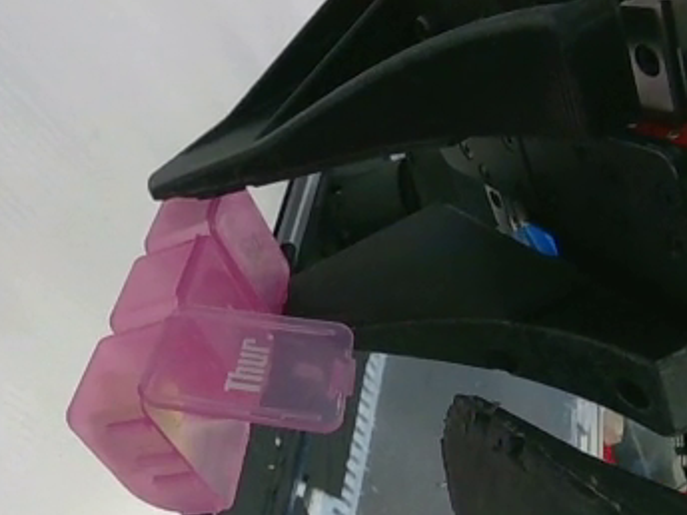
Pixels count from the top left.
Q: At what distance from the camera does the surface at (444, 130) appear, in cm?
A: It's roughly 15.6 cm from the lens.
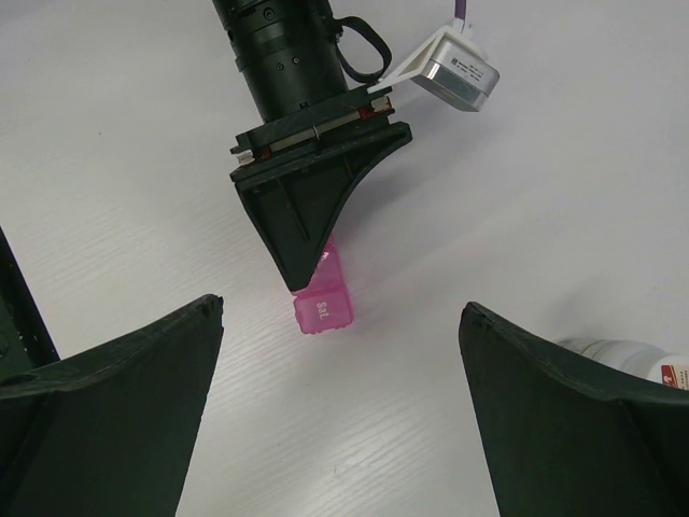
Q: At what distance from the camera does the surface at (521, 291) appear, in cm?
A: It's roughly 32.5 cm from the lens.
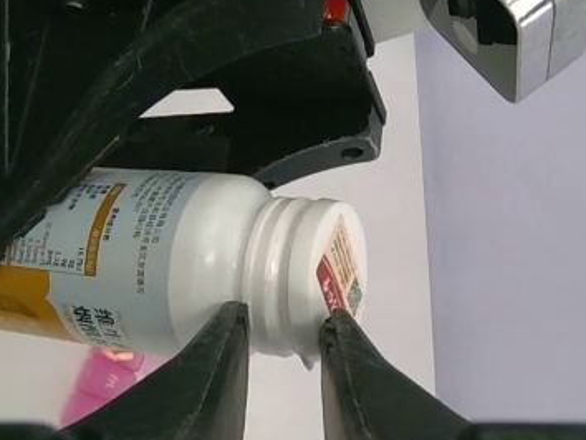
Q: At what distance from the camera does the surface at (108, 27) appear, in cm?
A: It's roughly 15.9 cm from the lens.
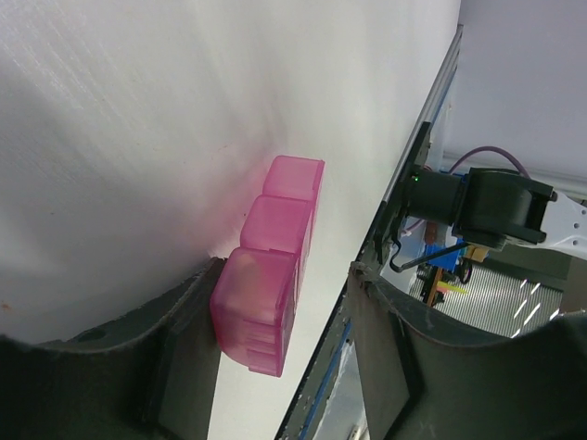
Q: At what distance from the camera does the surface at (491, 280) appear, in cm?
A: It's roughly 435.9 cm from the lens.
